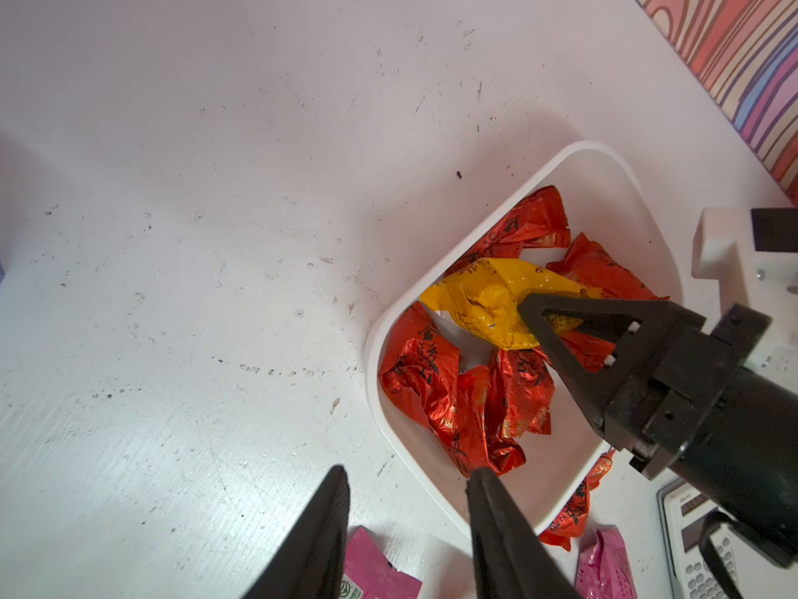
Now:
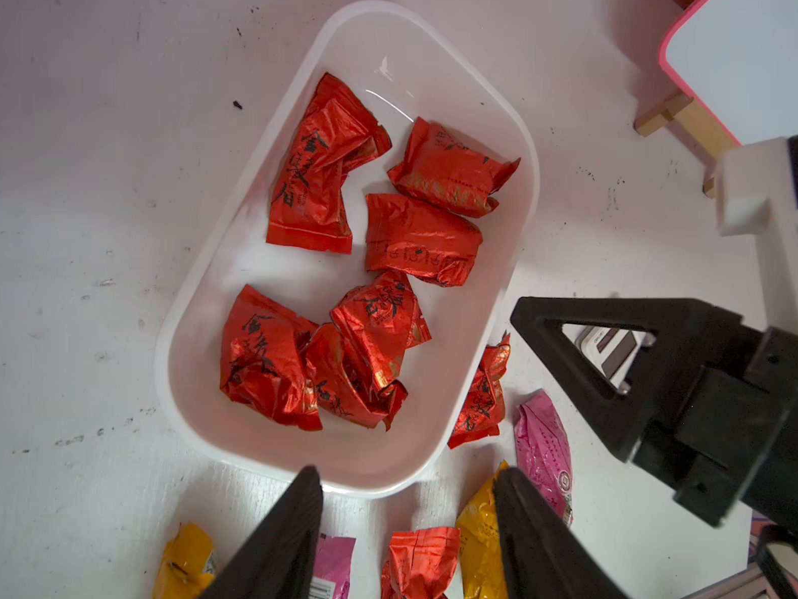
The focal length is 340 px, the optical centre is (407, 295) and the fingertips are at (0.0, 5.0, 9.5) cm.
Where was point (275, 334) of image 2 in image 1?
[444, 349]
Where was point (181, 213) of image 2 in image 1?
[393, 232]
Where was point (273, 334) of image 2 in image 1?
[443, 348]
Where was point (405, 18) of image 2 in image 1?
[618, 164]
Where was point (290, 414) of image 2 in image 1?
[433, 421]
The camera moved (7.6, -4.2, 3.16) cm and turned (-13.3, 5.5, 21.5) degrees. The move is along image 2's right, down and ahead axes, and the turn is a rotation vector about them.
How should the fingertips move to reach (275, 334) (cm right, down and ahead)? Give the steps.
In image 1: (444, 349)
Lens distortion: small
Corrected for the turn = (444, 349) rotated by (13.3, -5.5, -21.5) degrees = (414, 260)
Disparity in x = 414 - 275 = 139 px
Pixels from centre = 414 - 407 = 7 px
Depth = (focal length * move right - pixels from centre * move ahead) / disparity = (340 * 7.6 - 7 * 3.16) / 139 = (2584 - 22.12) / 139 = 2561.88 / 139 = 18.4 cm
Right of the camera = (x - centre x) * depth / focal length = (275 - 407) * 18.4 / 340 = -7.1 cm
Down from the camera = (y - centre y) * depth / focal length = (334 - 295) * 18.4 / 340 = 2.1 cm
Offset = (right, down, depth) - fingertips = (-7.1, 2.1, 18.4) - (0.0, 5.0, 9.5) = (-7.1, -2.9, 8.9) cm
Would the fingertips close on that exact spot? no
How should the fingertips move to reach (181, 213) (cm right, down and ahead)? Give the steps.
In image 1: (393, 232)
Lens distortion: small
Corrected for the turn = (393, 232) rotated by (13.3, -5.5, -21.5) degrees = (319, 163)
Disparity in x = 319 - 181 = 138 px
Pixels from centre = 319 - 407 = -88 px
Depth = (focal length * move right - pixels from centre * move ahead) / disparity = (340 * 7.6 - (-88) * 3.16) / 138 = (2584 - (-278.08)) / 138 = 2862.08 / 138 = 20.7 cm
Right of the camera ≈ -13.8 cm
Down from the camera ≈ -4.7 cm
Offset = (right, down, depth) - fingertips = (-13.8, -4.7, 20.7) - (0.0, 5.0, 9.5) = (-13.8, -9.7, 11.2) cm
Would the fingertips close on that exact spot? no
